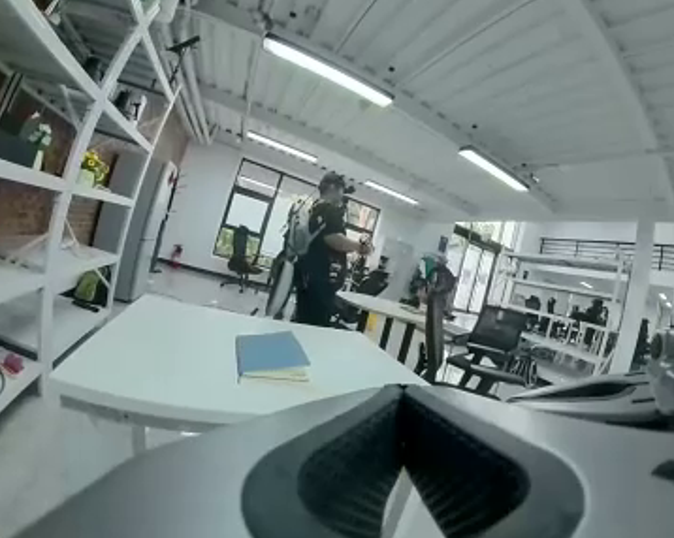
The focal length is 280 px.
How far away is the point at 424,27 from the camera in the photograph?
1.636 metres

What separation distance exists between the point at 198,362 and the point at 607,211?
15.189 feet

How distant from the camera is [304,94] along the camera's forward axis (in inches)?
125.82

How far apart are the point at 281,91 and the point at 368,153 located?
67.75 inches

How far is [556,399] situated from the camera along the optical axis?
0.487ft

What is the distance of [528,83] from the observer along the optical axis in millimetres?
1730

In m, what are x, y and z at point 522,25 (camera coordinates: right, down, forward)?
(1.168, -1.658, 1.245)

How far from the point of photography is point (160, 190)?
2.741 m

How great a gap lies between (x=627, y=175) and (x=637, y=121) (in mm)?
1344

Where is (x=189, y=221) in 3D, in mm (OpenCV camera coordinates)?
(-2632, -808, 4879)

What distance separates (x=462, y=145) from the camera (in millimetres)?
2834

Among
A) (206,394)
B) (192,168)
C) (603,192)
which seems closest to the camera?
(206,394)

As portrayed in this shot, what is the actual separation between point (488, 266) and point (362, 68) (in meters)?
3.479

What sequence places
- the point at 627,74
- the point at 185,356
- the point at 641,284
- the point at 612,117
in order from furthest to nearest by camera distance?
1. the point at 641,284
2. the point at 612,117
3. the point at 627,74
4. the point at 185,356

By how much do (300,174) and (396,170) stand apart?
1.689 m

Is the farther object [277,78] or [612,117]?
[277,78]

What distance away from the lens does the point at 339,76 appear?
6.722 feet

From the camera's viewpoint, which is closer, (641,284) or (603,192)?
(641,284)

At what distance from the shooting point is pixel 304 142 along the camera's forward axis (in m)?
4.419

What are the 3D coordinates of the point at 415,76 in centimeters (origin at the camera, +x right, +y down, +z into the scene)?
(66.4, -180.6, 223.1)

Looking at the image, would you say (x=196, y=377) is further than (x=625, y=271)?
No

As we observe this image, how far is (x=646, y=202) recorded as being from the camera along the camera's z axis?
230.6 cm

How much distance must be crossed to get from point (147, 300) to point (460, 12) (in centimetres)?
237.1
